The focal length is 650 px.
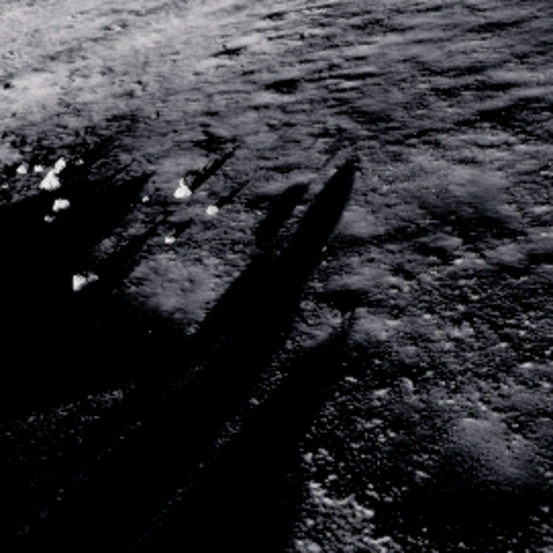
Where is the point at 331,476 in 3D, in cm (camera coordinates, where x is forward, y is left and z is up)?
(577, -47, -154)

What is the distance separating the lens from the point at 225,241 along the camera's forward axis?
9695mm

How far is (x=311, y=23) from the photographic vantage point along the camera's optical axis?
1940cm

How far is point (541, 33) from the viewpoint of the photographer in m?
12.3

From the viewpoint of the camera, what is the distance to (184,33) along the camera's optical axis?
2441 centimetres

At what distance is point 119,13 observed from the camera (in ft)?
104

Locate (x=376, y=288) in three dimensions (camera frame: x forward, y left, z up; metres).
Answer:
(7.63, -1.16, -0.09)

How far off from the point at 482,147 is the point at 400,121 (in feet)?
6.93

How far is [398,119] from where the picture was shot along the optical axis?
37.0ft

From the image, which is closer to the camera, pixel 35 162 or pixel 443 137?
pixel 443 137

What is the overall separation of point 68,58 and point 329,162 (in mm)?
21730

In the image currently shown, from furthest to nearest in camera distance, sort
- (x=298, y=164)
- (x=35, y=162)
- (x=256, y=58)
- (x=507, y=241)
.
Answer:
(x=256, y=58), (x=35, y=162), (x=298, y=164), (x=507, y=241)

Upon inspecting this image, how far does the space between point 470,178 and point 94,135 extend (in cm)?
1162

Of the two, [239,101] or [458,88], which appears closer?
[458,88]

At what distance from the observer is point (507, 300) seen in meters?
6.71

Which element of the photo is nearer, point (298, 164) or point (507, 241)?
point (507, 241)

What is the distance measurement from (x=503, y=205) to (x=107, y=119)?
13435 millimetres

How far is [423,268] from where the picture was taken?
764 centimetres

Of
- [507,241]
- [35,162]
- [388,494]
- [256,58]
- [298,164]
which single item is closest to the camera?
[388,494]

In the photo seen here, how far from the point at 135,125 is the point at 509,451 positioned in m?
13.8

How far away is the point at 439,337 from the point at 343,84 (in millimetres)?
8693

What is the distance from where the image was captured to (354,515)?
5.41 m

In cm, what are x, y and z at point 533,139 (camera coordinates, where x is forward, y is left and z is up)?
(915, -379, 199)
